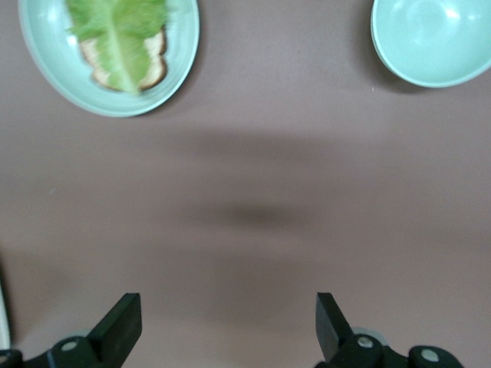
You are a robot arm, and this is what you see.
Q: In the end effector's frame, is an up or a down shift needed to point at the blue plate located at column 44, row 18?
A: Up.
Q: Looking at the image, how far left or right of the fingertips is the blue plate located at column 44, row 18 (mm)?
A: 225 millimeters left.
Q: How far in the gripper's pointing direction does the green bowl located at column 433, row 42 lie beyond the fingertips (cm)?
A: About 17.7 centimeters.
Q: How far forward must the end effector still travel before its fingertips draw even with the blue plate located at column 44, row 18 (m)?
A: About 0.198 meters.
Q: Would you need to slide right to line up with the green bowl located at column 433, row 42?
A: Yes.
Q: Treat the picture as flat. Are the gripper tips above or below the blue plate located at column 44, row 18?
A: Below.
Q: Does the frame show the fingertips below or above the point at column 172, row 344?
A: Above.
